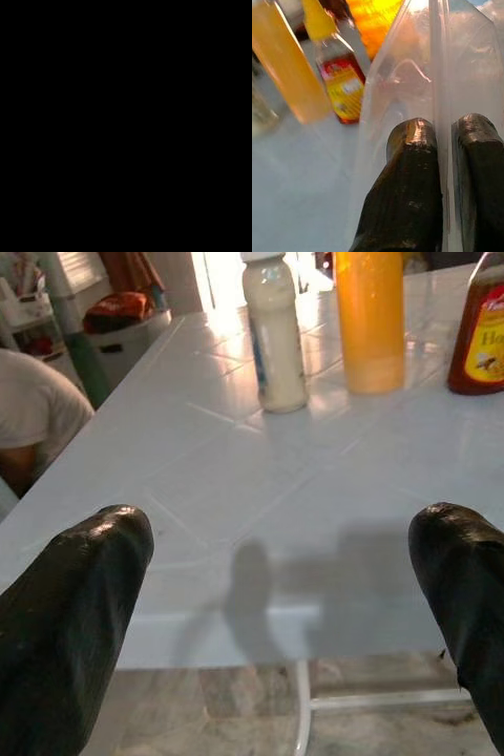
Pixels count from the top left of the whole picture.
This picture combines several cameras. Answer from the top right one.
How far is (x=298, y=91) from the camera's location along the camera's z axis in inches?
15.81

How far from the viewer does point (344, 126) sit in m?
0.39

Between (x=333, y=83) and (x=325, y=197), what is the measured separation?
12.3 cm

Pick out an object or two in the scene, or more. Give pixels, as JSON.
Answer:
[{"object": "tray", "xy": [436, 61]}]

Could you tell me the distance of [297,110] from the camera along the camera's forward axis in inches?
16.52

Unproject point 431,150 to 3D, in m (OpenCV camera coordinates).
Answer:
(0.013, 0.006, 0.073)

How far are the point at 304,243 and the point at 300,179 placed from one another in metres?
0.09

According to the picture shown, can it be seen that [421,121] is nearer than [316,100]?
Yes

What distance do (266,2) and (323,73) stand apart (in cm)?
11.6

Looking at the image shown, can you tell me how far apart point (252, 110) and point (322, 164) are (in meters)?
0.15

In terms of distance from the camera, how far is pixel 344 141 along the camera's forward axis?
0.36 m

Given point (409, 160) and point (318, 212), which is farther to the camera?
point (318, 212)

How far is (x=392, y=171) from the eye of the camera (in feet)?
0.22

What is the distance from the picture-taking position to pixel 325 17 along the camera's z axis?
30.4cm

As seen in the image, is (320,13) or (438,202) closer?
(438,202)

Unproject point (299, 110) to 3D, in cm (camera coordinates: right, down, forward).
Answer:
(-10.4, -2.2, 41.8)

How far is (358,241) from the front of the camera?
0.205 ft

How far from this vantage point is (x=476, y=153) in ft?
0.23
